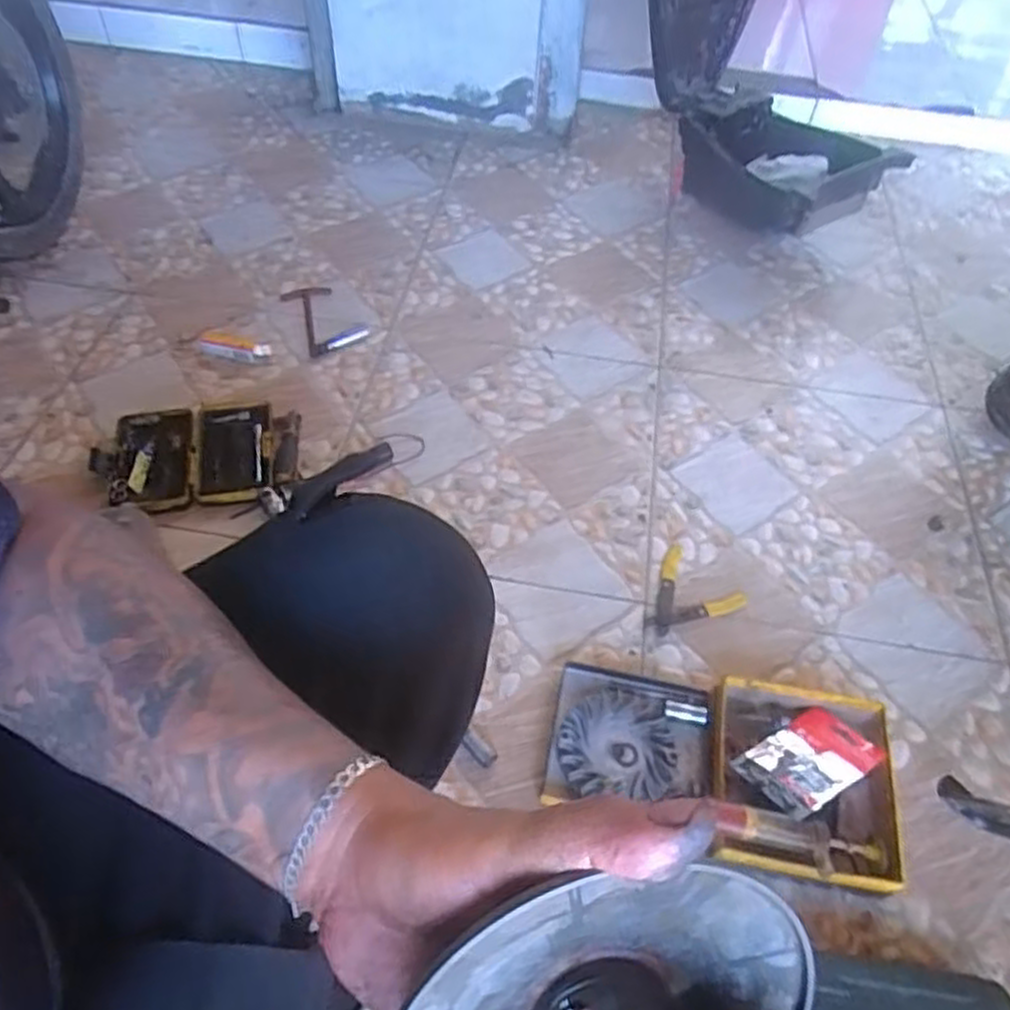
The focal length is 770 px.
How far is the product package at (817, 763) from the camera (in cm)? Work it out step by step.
Edges: (730, 764), (885, 754)
Real size ≈ 15.1 cm
Size in pixels = √((885 − 730)² + (764 − 754)²) = 155 px
Distance from the camera = focal length × real size / size in pixels = 770 × 15.1 / 155 = 75.0 cm
